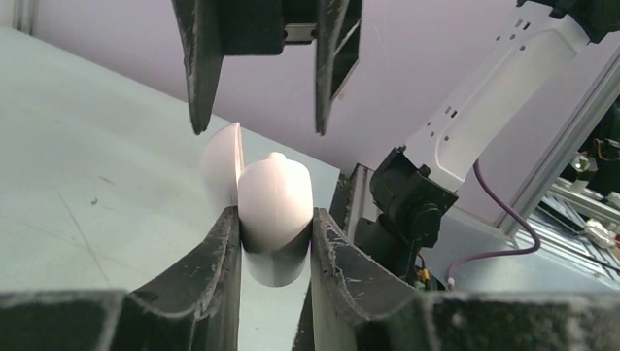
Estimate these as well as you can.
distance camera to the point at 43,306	33 millimetres
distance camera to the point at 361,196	703 millimetres
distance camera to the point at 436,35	705 millimetres
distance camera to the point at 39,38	820 millimetres
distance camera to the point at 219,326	79 millimetres
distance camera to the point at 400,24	708 millimetres
